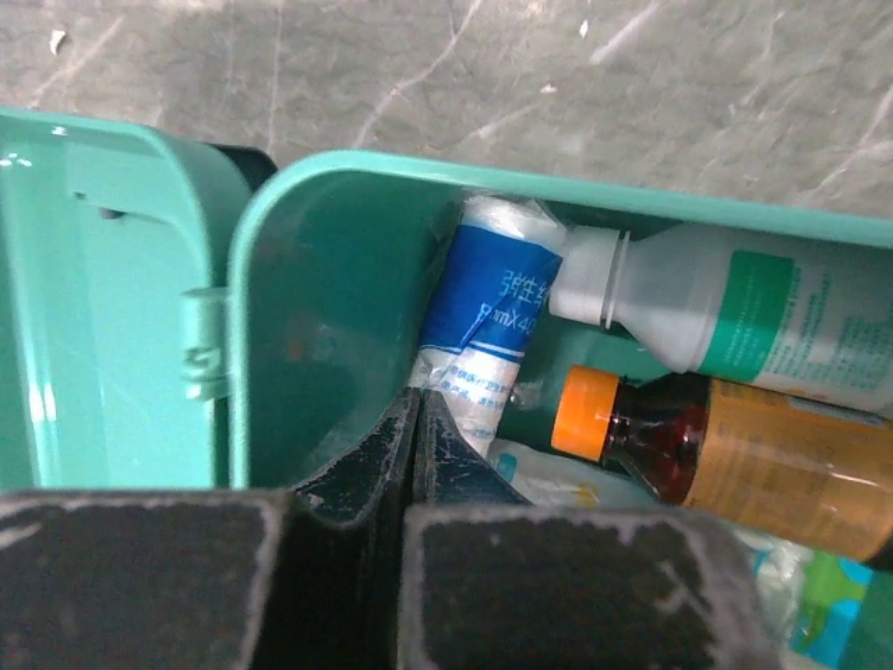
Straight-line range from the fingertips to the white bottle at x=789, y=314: 0.09 m.
